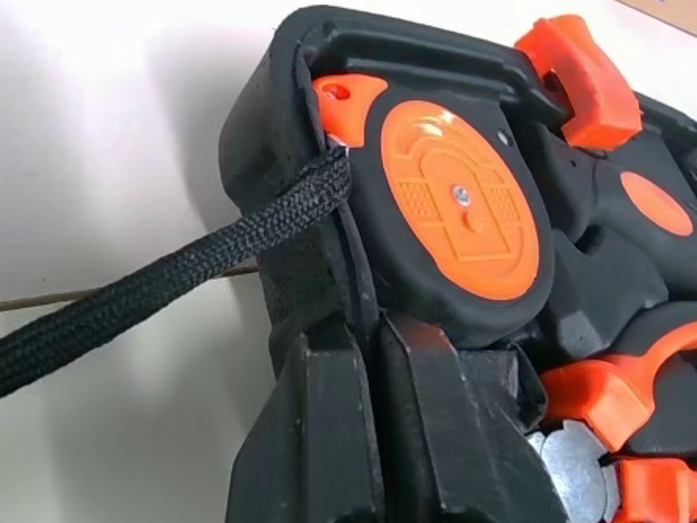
viewer distance to the surface at (135, 175): 13.8 cm
the surface at (572, 460) camera distance: 12.1 cm
the surface at (33, 299) z distance from camera: 11.1 cm
est. distance the surface at (572, 460) to the surface at (434, 32): 10.5 cm
more distant: the surface at (591, 405) or the surface at (434, 32): the surface at (434, 32)
the surface at (591, 415) distance from viewpoint: 12.6 cm
depth at the surface at (332, 120): 11.9 cm
